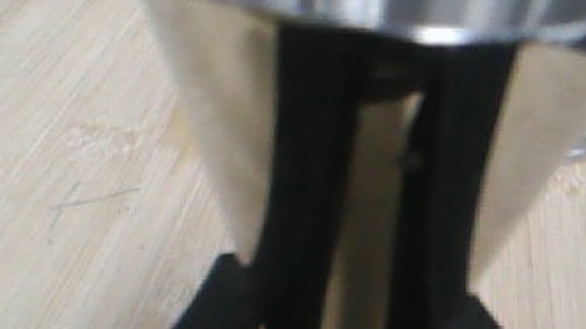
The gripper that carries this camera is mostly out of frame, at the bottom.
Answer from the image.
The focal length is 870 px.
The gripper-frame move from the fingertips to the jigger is one centimetre to the right, five centimetres up and one centimetre back.
